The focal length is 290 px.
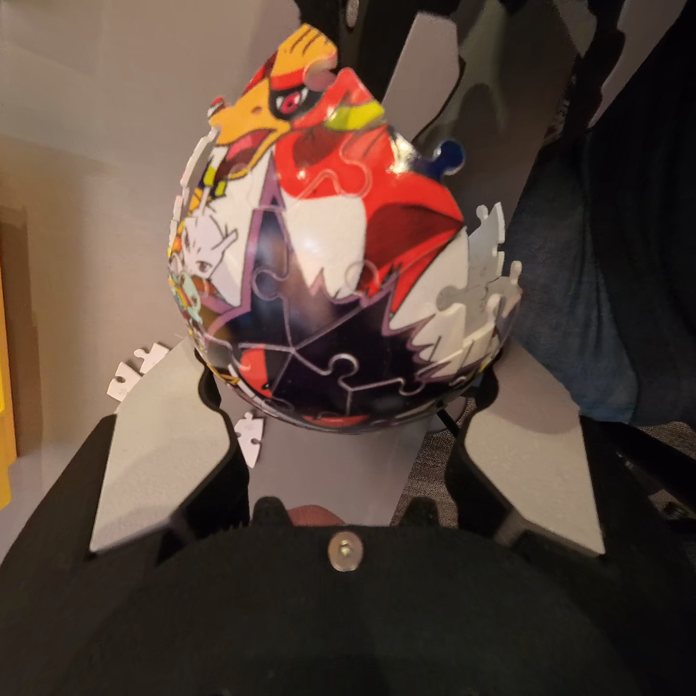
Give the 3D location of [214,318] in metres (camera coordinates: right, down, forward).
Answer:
(-0.032, -0.007, 0.069)

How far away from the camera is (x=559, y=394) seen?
86mm

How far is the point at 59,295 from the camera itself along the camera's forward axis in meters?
0.176

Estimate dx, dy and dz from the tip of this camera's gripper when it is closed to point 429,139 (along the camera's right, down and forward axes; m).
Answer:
(0.048, -0.112, 0.028)

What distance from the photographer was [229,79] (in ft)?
0.508

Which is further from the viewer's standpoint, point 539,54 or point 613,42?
point 539,54

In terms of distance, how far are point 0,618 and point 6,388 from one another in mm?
199

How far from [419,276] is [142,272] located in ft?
0.611

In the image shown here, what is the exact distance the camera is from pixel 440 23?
0.243 ft

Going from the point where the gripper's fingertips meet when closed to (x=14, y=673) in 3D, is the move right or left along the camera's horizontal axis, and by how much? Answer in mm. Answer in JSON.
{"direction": "left", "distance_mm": 46}

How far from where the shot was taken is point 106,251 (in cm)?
17.2

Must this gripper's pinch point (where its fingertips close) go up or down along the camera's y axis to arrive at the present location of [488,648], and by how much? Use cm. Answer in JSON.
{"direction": "down", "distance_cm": 5.1}

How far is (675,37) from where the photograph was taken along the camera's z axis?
15.6 centimetres

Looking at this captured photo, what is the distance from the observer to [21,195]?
0.528 ft

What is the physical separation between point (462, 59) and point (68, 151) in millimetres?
199

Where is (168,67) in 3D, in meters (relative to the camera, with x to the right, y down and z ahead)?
(-0.093, -0.145, 0.151)

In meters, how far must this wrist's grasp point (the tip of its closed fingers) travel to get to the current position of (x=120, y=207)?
0.150

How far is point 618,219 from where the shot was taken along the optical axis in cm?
19.3

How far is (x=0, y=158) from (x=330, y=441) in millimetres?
251

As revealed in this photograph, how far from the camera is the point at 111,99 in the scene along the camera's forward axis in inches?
6.02

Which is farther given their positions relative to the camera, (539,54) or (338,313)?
(539,54)

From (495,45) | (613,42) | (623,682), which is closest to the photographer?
(623,682)

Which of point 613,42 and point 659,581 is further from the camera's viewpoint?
point 613,42

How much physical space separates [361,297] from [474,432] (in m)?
0.046

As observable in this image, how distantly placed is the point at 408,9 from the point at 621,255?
8.37 inches

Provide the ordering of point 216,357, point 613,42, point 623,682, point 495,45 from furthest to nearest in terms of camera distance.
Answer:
1. point 495,45
2. point 613,42
3. point 216,357
4. point 623,682

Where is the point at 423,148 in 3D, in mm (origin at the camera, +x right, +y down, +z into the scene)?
(45, -118, 173)
